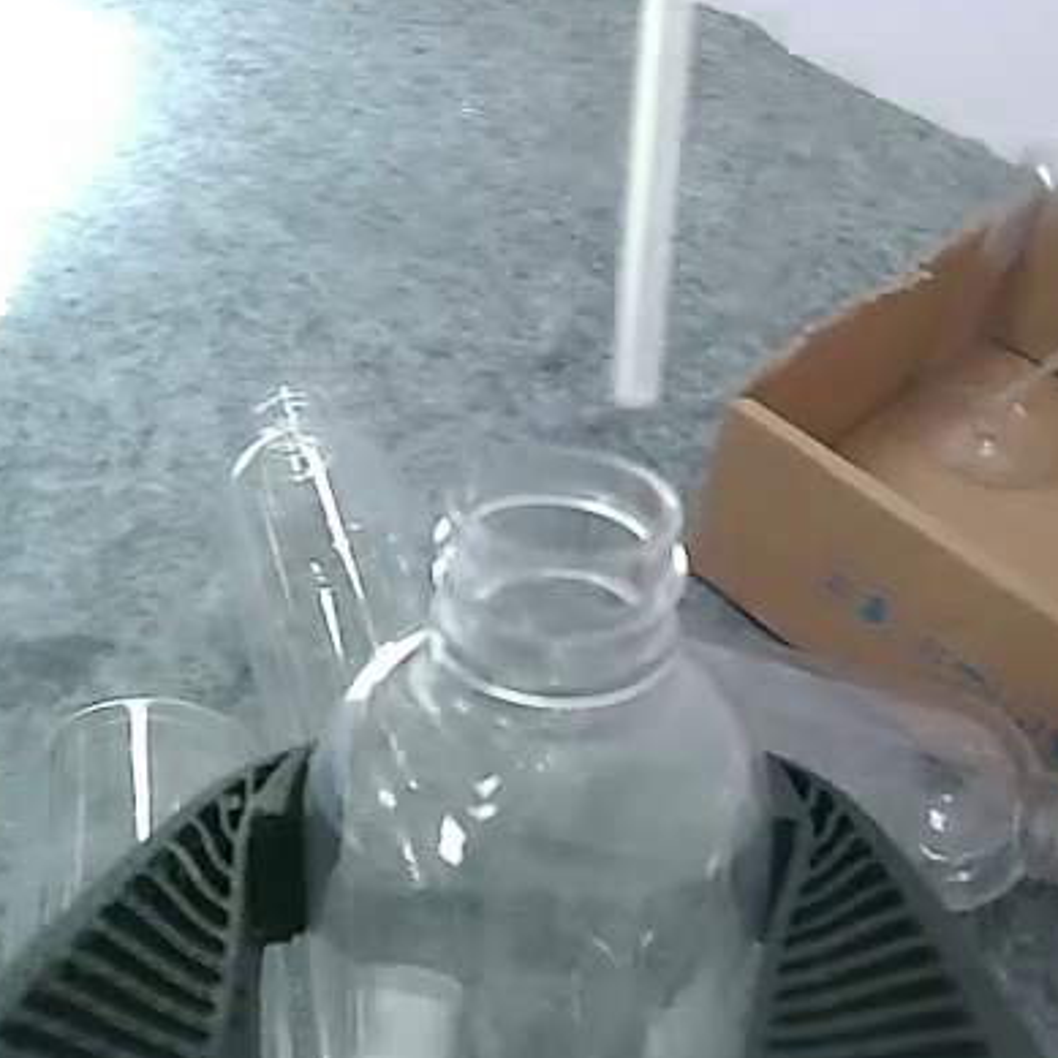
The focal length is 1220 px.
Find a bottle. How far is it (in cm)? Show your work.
Pixel: (534, 798)
Edges: (305, 817), (768, 817)
Apparent size = 768 - 305 = 463 px
True size ≈ 4.4 cm
Distance from the camera = focal length × true size / apparent size = 1220 × 4.4 / 463 = 11.6 cm
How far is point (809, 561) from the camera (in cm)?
26.7
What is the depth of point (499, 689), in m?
0.112
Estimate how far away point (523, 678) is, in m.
0.111
